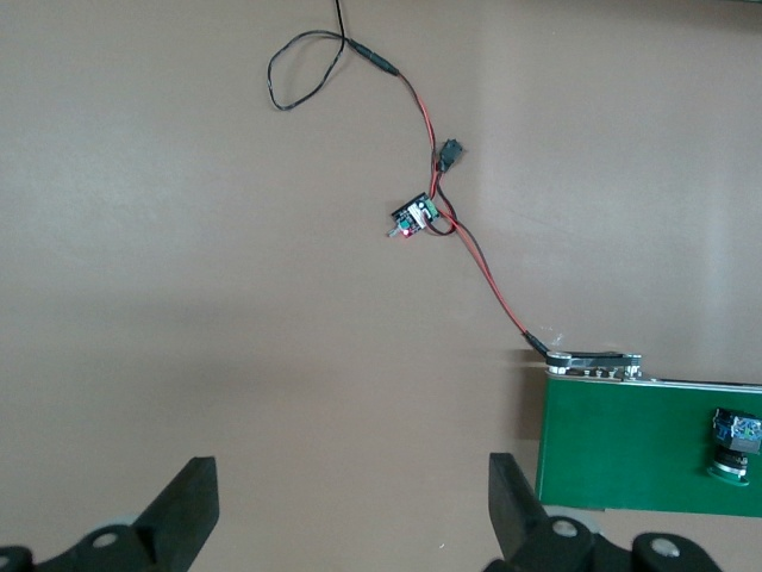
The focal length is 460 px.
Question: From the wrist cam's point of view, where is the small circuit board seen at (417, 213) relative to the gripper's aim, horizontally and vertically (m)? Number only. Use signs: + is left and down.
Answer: -0.048, -0.120

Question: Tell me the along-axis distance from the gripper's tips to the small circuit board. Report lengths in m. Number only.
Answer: 0.403

